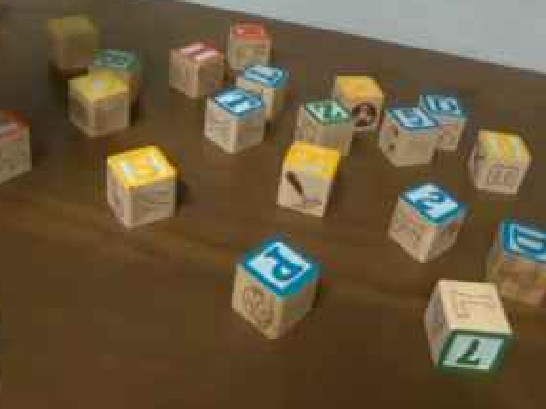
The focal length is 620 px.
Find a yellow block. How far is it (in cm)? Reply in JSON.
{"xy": [312, 158], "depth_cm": 37.6}
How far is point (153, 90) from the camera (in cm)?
47.6
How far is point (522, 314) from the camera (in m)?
0.339
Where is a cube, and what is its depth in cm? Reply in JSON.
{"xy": [143, 177], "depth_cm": 33.7}
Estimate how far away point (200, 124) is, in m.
0.445
